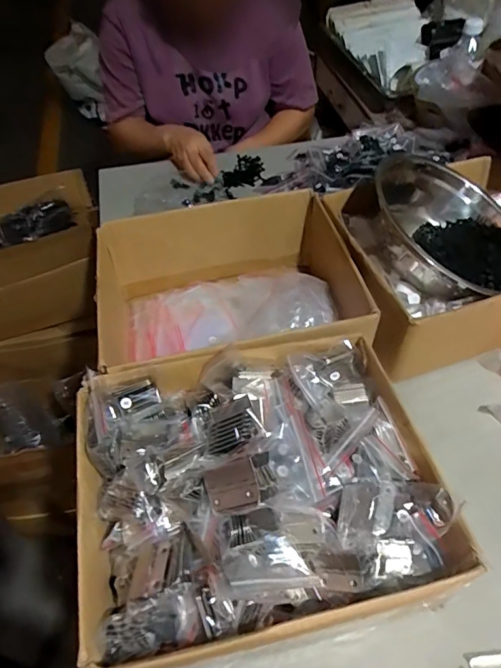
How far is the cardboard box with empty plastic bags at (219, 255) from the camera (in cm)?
62.5
